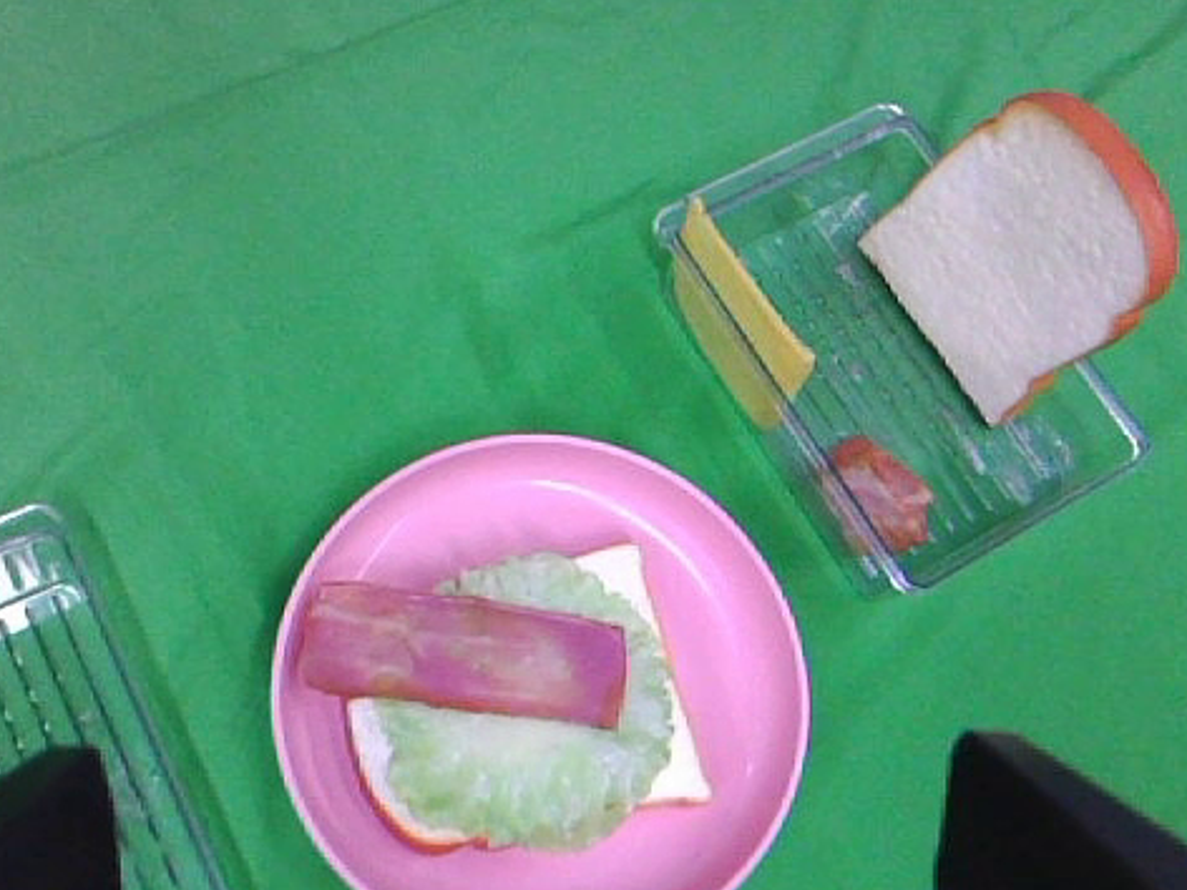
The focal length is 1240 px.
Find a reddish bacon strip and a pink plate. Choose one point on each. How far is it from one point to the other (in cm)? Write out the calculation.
Reddish bacon strip: at (375, 642), depth: about 47.6 cm
Pink plate: at (476, 504), depth: about 51.5 cm
Difference in the image plane: about 6.5 cm
Depth difference = 51.5 - 47.6 = 3.9 cm
Straight-line distance = sqrt(difference in the image plane^2 + depth difference^2) = sqrt(6.5^2 + 3.9^2) = 7.6 cm
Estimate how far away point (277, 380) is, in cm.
53.4
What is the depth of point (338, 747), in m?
0.48
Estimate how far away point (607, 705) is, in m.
0.48
